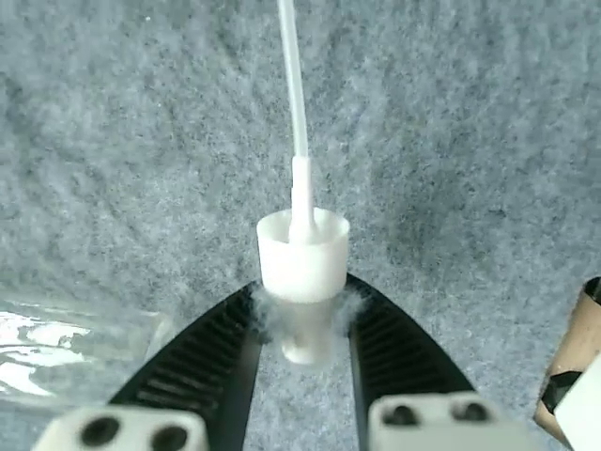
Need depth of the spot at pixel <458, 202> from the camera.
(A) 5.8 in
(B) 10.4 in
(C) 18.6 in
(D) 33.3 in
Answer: (A)
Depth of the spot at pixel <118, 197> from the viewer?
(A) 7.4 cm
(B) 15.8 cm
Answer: (B)
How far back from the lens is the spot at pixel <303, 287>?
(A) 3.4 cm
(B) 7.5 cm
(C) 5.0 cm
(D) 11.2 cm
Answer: (D)
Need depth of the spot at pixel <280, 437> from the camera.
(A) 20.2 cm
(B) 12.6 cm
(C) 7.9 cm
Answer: (A)
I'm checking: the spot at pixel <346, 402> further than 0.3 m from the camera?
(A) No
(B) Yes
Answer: (A)
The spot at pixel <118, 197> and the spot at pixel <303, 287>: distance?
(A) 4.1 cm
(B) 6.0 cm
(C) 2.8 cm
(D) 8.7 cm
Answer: (D)
